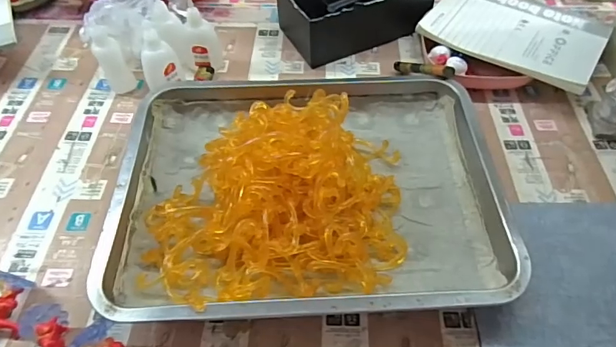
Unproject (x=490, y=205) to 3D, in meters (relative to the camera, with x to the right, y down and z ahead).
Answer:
(0.161, 0.028, 0.375)

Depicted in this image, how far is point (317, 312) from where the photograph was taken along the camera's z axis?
1.035 ft

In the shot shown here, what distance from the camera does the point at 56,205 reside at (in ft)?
1.36

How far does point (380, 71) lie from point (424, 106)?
8.1cm

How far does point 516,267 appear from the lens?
33.6cm

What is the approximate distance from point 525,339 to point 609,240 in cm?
13.4

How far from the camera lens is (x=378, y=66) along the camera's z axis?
0.53 m

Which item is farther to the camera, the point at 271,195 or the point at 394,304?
the point at 271,195

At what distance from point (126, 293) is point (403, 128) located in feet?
1.02

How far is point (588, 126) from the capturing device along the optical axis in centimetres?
45.8

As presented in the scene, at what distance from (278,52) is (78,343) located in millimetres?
386

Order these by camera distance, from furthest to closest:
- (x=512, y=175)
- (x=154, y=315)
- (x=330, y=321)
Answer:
(x=512, y=175)
(x=330, y=321)
(x=154, y=315)

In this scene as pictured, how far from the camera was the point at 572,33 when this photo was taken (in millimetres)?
489

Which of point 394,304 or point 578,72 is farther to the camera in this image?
point 578,72

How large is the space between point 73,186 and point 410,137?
0.35 m

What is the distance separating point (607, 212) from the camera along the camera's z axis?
1.308ft

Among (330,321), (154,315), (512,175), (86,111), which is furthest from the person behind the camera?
(86,111)

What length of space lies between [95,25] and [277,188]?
0.27 metres

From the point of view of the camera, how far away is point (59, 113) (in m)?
0.49

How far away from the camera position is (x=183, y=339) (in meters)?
0.34

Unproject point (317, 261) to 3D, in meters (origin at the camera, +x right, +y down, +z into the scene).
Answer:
(0.008, 0.071, 0.348)

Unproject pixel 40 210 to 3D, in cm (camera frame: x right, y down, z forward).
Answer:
(-25.3, 3.5, 41.2)

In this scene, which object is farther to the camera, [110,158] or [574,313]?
[110,158]
